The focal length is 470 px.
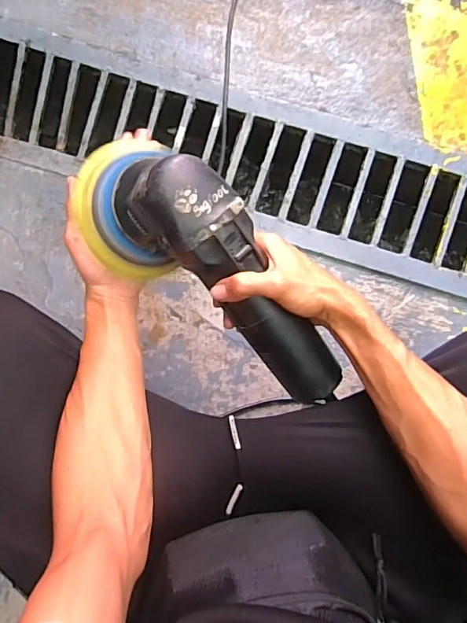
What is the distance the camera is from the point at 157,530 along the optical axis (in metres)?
0.477

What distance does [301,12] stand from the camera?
0.825 m

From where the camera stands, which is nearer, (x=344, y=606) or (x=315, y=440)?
(x=344, y=606)

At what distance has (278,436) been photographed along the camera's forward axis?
1.603 feet

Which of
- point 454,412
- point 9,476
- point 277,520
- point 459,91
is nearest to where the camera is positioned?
point 454,412

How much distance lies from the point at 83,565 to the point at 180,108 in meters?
0.727

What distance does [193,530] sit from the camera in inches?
18.95

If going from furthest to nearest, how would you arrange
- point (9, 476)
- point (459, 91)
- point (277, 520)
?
point (459, 91)
point (277, 520)
point (9, 476)

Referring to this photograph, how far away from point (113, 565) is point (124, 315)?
9.67 inches

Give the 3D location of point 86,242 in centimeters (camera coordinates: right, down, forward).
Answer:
(-15.5, -7.2, 50.0)

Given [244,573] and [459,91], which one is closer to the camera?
[244,573]

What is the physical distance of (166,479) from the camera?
48.9cm

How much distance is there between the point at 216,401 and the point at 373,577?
378 millimetres

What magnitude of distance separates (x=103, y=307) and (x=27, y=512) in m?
0.208

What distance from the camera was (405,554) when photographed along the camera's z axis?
0.457 metres

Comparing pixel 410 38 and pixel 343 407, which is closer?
pixel 343 407

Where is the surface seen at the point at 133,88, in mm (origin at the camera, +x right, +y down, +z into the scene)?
(-175, -388, 826)

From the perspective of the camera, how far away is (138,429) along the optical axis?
0.442m

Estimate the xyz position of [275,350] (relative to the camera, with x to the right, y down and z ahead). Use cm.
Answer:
(4.1, 3.8, 46.7)

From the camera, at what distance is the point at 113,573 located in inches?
13.25

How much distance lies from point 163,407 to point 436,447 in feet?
0.871

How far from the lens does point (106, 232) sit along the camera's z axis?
1.616 ft

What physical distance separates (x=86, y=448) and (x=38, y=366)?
0.330 feet
